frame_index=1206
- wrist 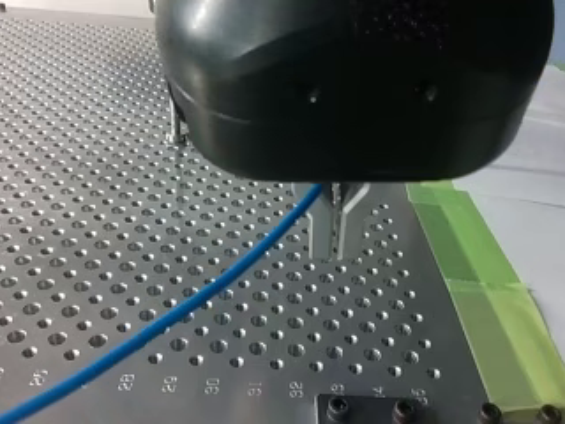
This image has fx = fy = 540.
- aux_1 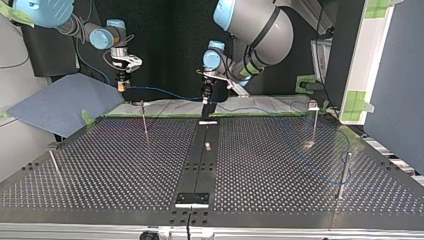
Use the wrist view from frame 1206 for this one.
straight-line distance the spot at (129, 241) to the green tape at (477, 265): 226mm
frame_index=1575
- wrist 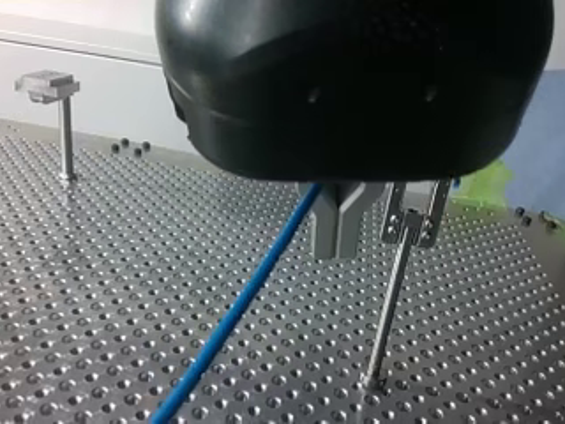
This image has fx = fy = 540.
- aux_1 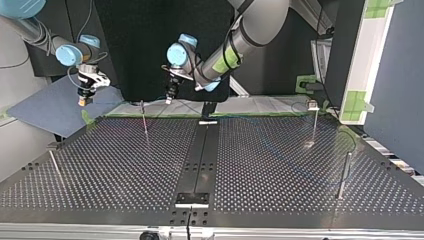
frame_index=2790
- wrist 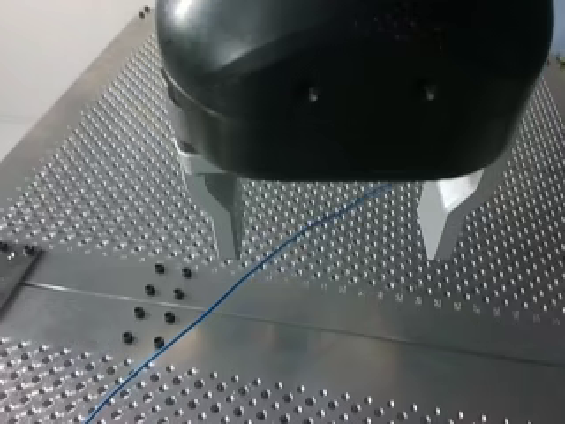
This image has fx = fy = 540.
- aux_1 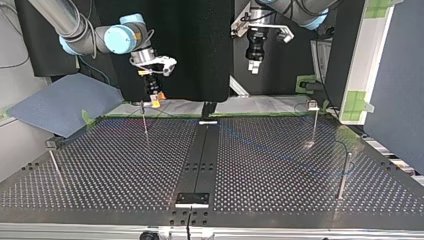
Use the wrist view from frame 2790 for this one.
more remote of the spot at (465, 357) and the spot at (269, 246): the spot at (269, 246)
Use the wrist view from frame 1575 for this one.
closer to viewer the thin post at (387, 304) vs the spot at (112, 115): the thin post at (387, 304)
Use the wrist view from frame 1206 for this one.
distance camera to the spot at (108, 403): 240mm
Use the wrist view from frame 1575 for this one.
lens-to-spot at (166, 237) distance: 500mm
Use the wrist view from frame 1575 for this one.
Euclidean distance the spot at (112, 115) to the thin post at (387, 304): 1044mm
